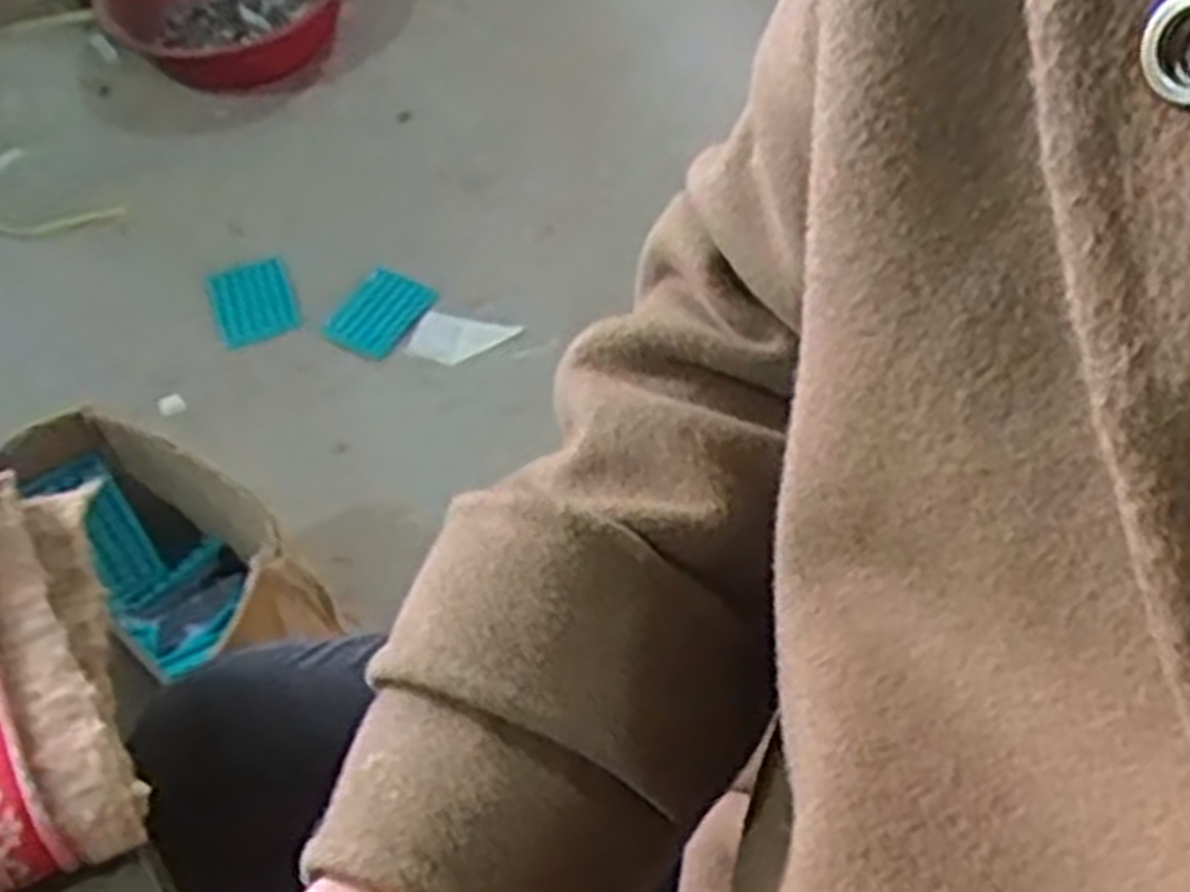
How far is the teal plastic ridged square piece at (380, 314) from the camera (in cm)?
149.9
